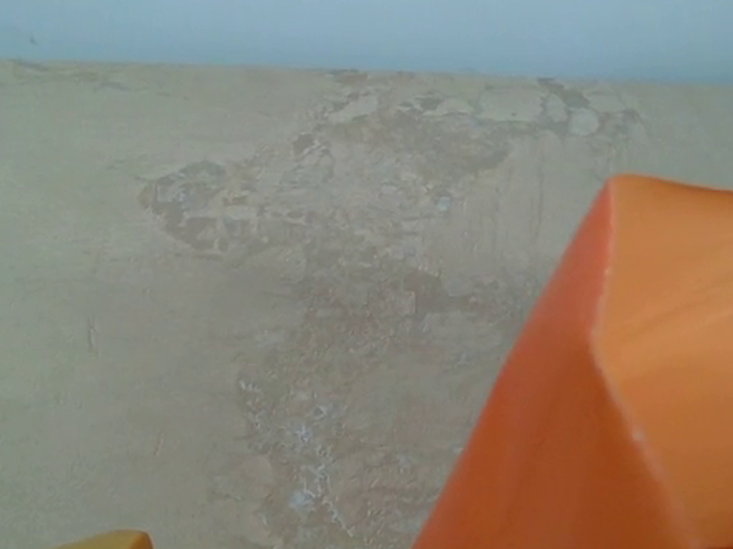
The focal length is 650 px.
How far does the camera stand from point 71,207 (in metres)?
0.340

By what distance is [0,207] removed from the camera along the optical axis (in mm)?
330

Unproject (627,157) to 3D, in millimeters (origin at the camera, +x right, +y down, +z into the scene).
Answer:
(188, -83, 480)

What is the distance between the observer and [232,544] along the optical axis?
0.232m

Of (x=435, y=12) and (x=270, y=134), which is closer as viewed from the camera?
(x=270, y=134)

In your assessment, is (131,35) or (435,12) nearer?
(131,35)

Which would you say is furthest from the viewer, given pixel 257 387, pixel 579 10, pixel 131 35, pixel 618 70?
pixel 618 70

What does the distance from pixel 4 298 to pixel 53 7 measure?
26.8cm

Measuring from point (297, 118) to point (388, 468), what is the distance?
258 millimetres

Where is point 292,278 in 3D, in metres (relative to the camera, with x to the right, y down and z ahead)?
(-0.039, 0.002, 0.334)

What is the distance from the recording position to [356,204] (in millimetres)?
385

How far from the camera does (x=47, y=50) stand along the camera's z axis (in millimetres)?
478

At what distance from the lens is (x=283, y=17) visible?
1.661 ft

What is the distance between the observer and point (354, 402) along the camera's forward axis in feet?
0.943

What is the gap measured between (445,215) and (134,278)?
0.184 m

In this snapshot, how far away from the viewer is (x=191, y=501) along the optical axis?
0.240 m

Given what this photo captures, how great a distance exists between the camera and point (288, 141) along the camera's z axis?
1.370 feet

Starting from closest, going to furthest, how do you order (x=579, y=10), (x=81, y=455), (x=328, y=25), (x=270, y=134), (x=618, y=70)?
(x=81, y=455), (x=270, y=134), (x=328, y=25), (x=579, y=10), (x=618, y=70)

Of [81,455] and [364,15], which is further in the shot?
[364,15]

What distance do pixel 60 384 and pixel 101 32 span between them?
12.50 inches

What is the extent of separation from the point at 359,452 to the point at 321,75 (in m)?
0.309

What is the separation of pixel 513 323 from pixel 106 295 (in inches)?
8.10

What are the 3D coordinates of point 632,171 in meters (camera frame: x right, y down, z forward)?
(0.187, -0.072, 0.468)
